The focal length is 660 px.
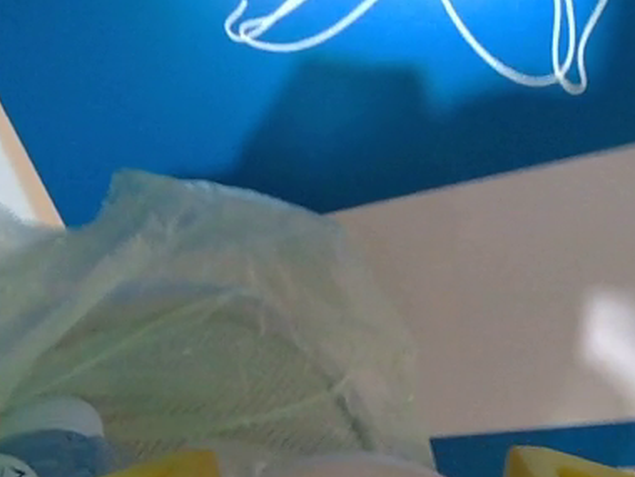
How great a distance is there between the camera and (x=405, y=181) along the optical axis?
26.2 cm

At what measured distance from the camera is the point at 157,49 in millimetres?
269

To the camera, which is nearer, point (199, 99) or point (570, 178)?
point (570, 178)

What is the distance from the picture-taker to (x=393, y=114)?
9.87 inches

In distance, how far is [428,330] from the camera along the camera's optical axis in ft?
0.95

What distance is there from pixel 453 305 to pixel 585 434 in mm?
86

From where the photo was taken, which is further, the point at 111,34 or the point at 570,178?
the point at 111,34

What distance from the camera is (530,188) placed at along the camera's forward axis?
0.810 ft

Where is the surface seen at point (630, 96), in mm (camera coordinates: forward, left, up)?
(222, -109, 49)

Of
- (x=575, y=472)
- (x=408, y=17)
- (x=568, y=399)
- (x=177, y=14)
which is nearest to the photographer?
(x=575, y=472)

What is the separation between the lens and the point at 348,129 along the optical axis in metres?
0.26

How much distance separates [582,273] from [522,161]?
0.05 m

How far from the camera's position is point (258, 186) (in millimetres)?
283

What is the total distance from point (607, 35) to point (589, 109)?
0.084 ft

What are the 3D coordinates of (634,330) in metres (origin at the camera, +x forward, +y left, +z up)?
(0.259, -0.128, -0.037)

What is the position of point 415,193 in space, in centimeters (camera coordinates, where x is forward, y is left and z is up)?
(26.3, -3.9, 1.8)

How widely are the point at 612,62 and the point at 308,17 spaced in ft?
0.36

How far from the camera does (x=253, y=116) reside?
0.885ft

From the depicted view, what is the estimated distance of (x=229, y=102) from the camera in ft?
0.89

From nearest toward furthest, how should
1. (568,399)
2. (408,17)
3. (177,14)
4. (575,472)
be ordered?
(575,472) → (408,17) → (177,14) → (568,399)

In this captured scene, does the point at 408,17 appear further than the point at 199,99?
No

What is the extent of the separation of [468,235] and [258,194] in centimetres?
9.0

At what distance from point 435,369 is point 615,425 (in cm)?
8.2
